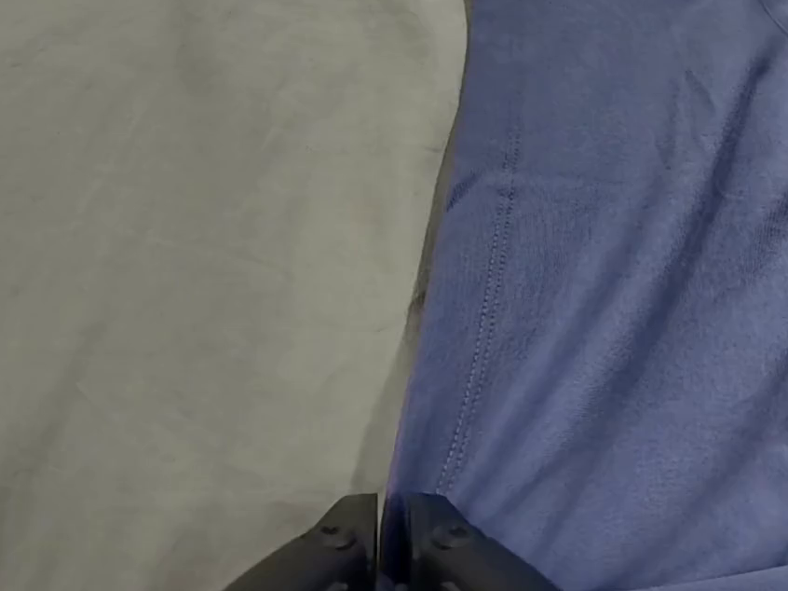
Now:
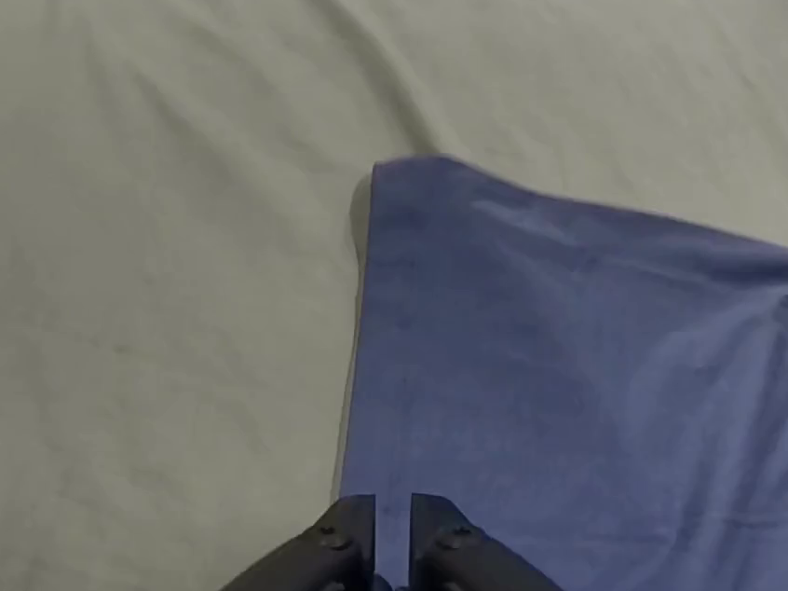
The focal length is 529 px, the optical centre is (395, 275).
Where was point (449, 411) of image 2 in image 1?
out of view
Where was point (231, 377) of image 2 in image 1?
out of view
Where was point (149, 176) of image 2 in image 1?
out of view
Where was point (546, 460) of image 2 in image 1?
out of view
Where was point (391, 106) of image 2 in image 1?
out of view
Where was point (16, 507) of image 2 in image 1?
out of view
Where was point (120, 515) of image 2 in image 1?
out of view
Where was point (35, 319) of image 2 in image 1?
out of view
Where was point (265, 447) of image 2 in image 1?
out of view
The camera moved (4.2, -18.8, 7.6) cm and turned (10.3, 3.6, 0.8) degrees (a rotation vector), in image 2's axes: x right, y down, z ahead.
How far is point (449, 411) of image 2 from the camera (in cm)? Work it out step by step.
Same point in image 1: out of view, so can't triangulate
Depth ~ 18.4 cm
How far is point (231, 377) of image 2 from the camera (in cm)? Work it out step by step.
Same point in image 1: out of view, so can't triangulate
Depth ~ 18.5 cm
